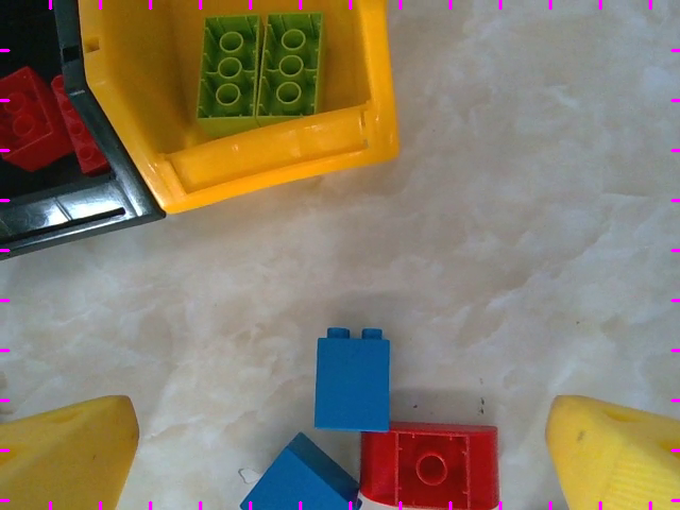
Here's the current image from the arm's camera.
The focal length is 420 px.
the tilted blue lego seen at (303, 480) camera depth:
17 cm
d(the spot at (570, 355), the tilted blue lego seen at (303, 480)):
14 cm
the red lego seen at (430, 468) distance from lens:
18 cm
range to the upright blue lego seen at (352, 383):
18 cm
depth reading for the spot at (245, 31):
23 cm
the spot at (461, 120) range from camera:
23 cm
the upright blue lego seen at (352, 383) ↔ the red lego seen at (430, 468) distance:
5 cm
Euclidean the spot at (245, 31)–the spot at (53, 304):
19 cm
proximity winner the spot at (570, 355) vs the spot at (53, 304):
the spot at (570, 355)
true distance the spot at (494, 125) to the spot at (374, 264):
10 cm
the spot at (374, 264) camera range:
22 cm
